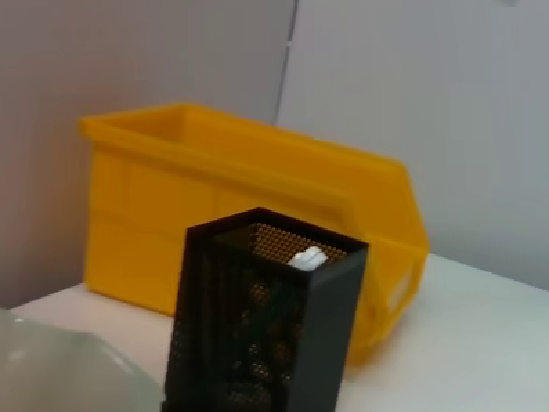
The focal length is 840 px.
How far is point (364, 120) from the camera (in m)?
0.858
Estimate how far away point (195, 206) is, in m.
0.529
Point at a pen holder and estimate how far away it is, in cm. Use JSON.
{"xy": [262, 329], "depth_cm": 40.9}
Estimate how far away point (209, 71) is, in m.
0.726
